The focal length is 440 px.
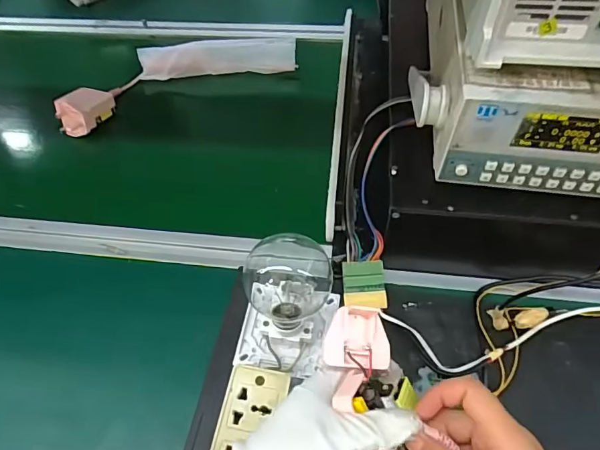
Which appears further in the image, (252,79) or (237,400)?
(252,79)

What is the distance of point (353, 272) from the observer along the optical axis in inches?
17.26

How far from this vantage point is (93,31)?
76.7 centimetres

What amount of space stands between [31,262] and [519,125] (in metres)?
0.629

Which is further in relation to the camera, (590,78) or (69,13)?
(69,13)

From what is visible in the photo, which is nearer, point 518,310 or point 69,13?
point 518,310

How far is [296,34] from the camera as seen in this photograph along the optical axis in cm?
70.2

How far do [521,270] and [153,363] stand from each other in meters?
0.643

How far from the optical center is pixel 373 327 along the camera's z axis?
324 millimetres

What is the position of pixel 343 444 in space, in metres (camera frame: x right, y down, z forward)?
(0.026, 0.132, 0.265)

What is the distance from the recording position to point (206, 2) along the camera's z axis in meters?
0.945

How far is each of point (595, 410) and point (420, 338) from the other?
150mm

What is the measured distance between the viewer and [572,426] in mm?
371

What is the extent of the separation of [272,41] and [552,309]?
0.539 m

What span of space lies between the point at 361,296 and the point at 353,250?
4.7 cm

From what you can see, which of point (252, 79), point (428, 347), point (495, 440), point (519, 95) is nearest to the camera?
point (495, 440)

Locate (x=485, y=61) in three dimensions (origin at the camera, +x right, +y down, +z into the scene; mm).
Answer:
(125, -111, 303)

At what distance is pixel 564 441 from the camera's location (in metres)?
0.367

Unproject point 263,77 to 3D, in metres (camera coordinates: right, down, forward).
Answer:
(-0.058, -0.232, 0.690)

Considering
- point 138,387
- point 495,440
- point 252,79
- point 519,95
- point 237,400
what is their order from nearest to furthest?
point 495,440
point 519,95
point 237,400
point 252,79
point 138,387

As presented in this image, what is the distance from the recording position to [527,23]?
0.302 metres

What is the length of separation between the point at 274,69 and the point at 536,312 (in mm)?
496

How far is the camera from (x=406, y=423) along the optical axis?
0.271 m
